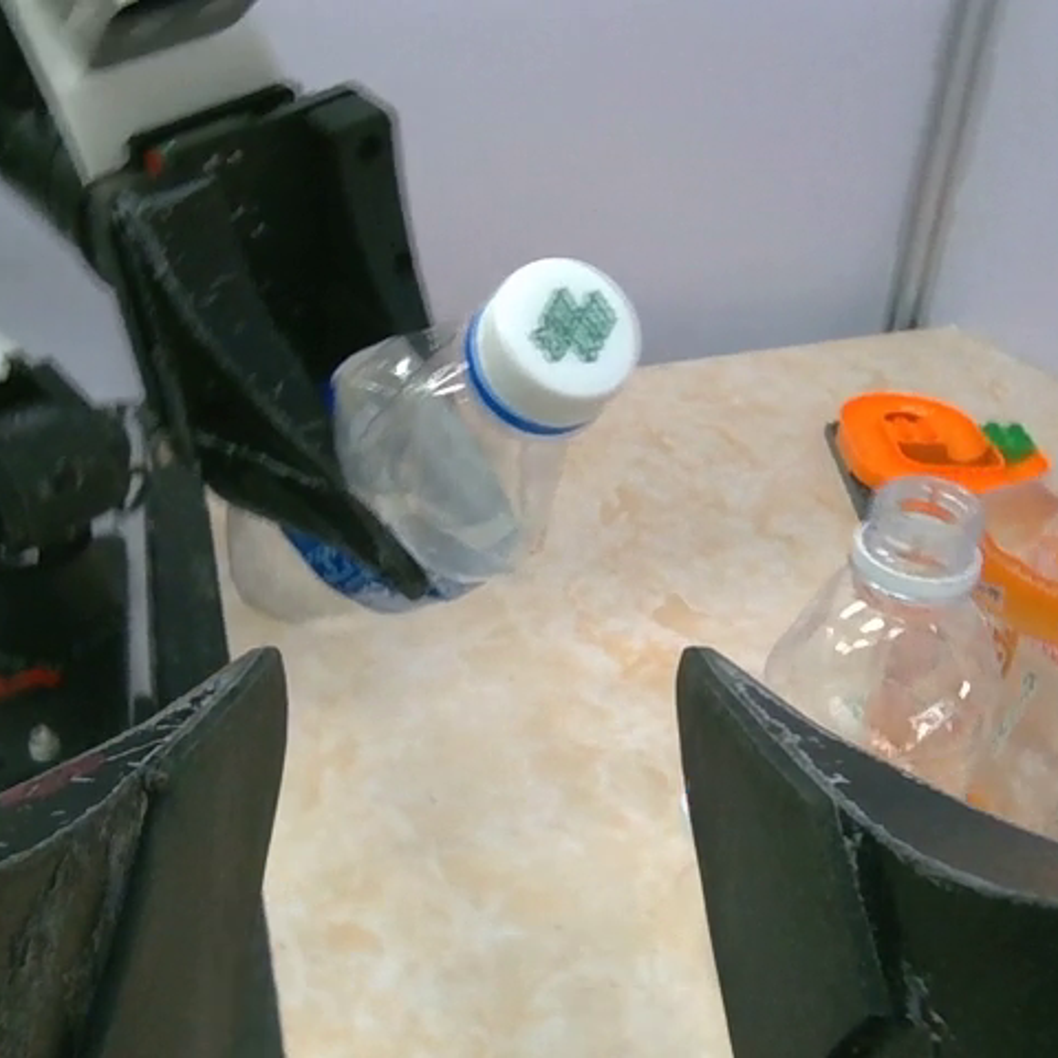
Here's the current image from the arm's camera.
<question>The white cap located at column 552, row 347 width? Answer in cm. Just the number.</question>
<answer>2.7</answer>
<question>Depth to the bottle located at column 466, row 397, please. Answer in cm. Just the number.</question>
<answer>18.9</answer>
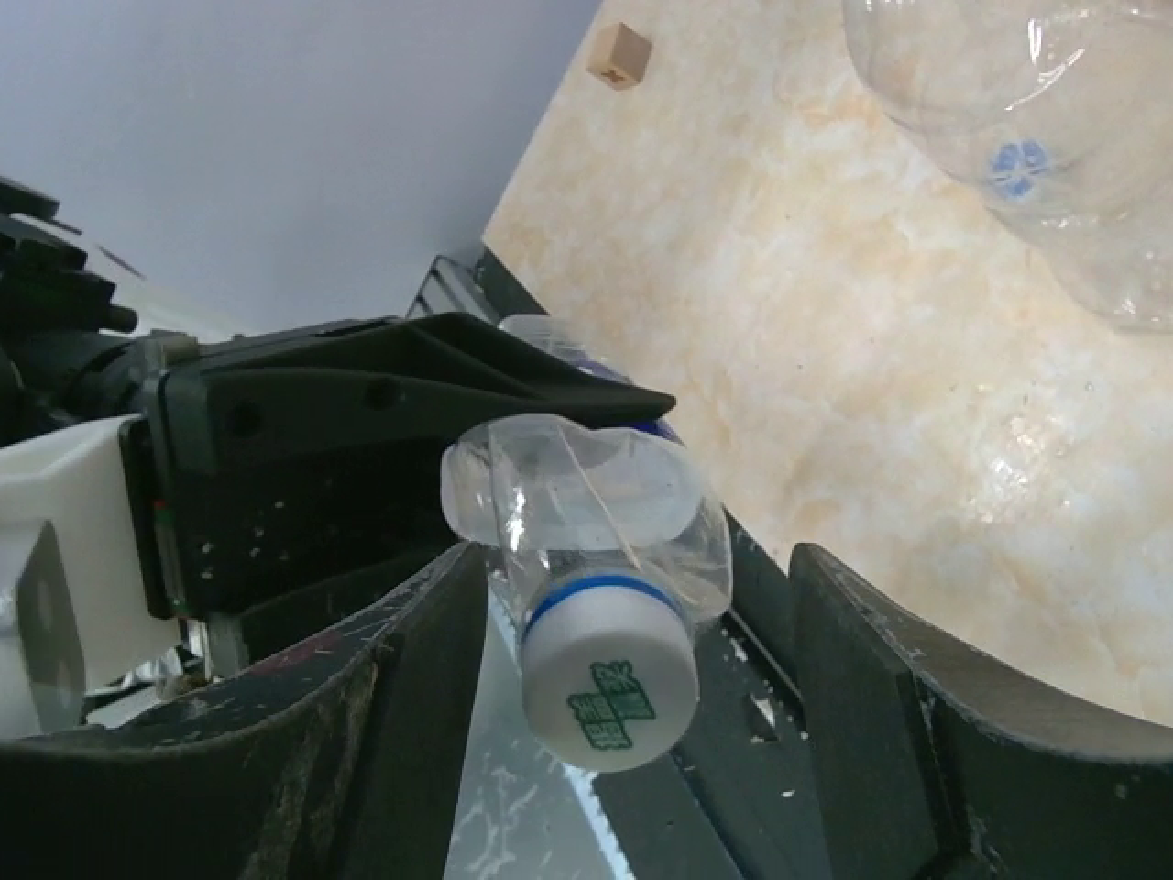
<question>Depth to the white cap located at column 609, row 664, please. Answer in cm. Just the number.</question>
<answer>13.0</answer>
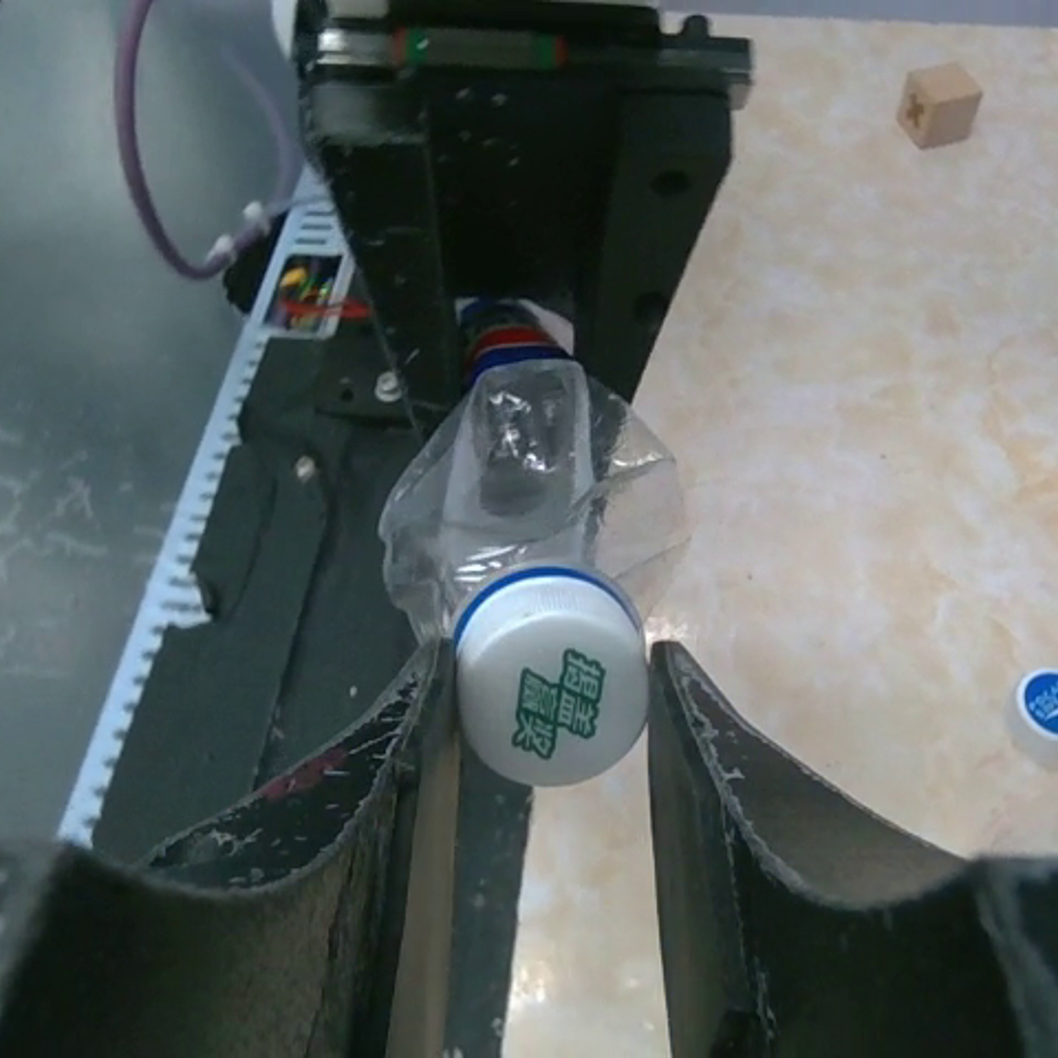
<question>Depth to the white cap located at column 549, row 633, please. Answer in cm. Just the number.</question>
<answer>13.7</answer>
